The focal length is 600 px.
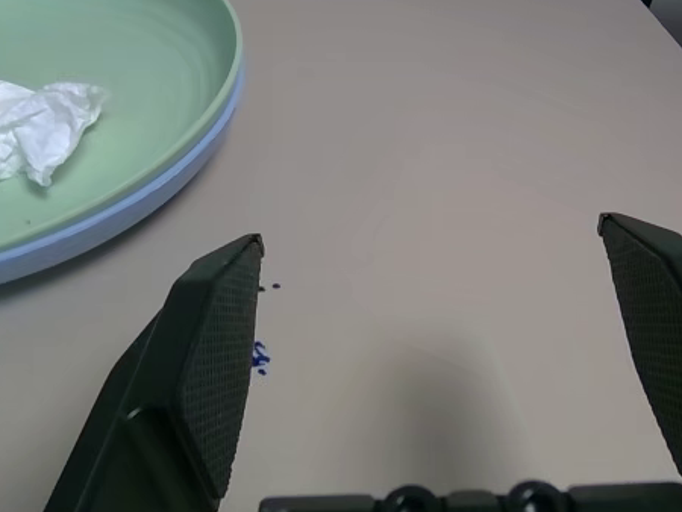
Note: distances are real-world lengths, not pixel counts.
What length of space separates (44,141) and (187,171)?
5.4 centimetres

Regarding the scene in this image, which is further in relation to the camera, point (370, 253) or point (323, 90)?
point (323, 90)

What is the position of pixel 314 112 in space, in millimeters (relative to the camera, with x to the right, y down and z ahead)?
(-11, -63, 259)

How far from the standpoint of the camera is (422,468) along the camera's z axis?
0.514ft

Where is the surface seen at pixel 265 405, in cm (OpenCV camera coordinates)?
(-2.0, 4.1, 16.8)

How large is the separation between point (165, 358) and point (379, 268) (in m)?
0.12

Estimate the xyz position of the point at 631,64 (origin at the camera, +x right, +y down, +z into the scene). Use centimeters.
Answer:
(15.5, -10.2, 30.1)

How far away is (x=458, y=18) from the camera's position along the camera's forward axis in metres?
0.32

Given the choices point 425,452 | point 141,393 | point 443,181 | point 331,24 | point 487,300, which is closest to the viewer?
point 141,393

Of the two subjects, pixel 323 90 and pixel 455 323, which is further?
pixel 323 90

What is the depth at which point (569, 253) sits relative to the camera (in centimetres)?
20.9

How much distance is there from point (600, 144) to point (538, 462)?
0.504 ft

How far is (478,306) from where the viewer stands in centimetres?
19.2

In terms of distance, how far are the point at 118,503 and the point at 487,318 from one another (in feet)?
0.44

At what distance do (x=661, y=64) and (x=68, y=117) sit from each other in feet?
0.95

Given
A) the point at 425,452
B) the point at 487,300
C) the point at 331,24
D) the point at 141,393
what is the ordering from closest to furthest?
1. the point at 141,393
2. the point at 425,452
3. the point at 487,300
4. the point at 331,24

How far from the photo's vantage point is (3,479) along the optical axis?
0.15m

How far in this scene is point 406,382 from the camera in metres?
0.17

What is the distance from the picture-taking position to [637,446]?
0.528 ft

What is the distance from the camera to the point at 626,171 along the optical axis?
0.24 m

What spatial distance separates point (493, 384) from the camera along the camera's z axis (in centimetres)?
17.3

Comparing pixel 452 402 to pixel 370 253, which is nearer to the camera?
pixel 452 402

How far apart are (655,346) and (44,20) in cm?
29.1
